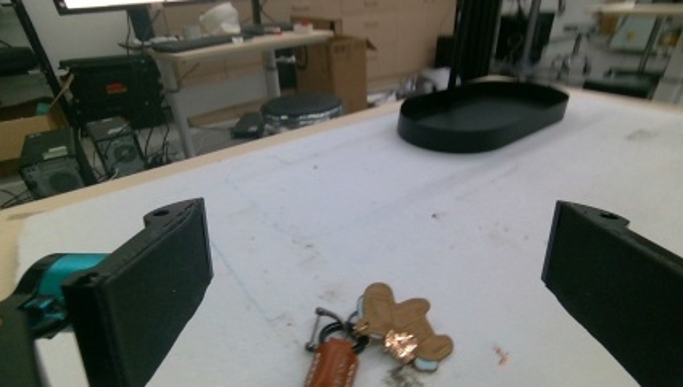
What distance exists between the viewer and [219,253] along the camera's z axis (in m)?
0.28

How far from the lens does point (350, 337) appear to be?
7.90 inches

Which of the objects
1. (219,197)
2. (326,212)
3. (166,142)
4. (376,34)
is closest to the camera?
(326,212)

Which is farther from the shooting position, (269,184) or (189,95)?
(189,95)

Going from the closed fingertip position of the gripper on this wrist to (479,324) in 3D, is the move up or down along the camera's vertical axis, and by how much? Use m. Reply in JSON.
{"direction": "down", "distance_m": 0.072}

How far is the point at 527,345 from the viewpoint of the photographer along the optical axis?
0.20m

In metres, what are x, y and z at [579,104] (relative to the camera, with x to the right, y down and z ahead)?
(0.392, -0.148, 0.574)

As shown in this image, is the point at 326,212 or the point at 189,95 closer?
the point at 326,212

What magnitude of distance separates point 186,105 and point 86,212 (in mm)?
1572

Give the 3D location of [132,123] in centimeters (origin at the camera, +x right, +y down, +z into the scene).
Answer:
(-144.9, -48.7, 241.1)

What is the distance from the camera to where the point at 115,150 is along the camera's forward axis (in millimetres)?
1456

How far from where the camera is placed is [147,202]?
0.35 meters

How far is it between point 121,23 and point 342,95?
65.04 inches

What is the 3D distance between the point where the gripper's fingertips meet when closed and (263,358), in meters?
0.13

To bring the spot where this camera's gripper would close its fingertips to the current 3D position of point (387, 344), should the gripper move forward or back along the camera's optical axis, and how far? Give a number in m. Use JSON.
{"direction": "forward", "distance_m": 0.078}

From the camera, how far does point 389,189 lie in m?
0.36

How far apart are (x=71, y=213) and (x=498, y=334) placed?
38.6cm

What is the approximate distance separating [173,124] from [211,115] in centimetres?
59.8

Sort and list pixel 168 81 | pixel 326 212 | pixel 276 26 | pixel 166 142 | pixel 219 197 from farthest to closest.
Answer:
1. pixel 166 142
2. pixel 276 26
3. pixel 168 81
4. pixel 219 197
5. pixel 326 212

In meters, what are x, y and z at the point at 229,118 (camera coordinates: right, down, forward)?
(-0.691, -0.462, 2.151)

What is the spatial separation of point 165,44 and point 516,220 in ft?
5.01

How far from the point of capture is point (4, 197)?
156.5 centimetres

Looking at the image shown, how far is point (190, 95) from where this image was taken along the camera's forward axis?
1.75 meters

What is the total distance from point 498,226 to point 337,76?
2.21 m

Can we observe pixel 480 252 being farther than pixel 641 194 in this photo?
No

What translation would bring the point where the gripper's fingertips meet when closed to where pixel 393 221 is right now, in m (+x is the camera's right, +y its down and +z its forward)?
(0.036, 0.017, 0.194)

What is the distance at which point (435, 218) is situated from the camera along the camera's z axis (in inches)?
12.13
